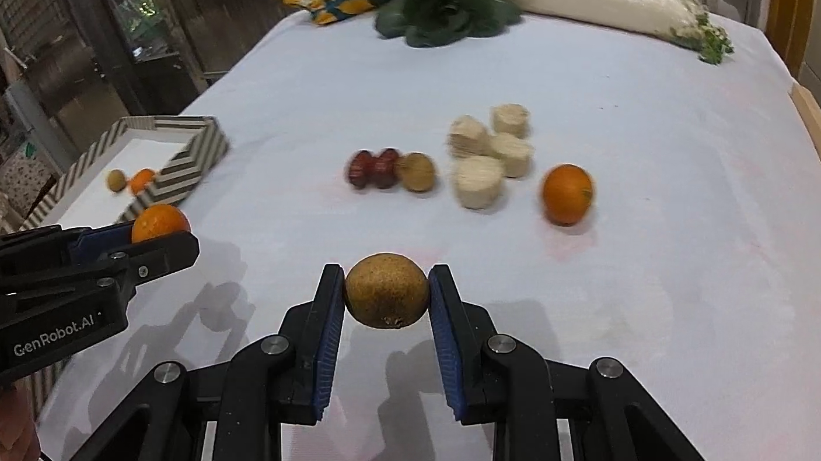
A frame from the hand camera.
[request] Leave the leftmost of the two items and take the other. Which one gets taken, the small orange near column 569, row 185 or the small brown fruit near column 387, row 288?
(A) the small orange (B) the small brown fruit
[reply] A
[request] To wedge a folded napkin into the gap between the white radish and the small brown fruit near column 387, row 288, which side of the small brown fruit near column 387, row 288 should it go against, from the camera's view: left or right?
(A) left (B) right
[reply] B
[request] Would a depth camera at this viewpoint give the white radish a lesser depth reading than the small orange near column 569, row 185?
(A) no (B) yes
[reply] A
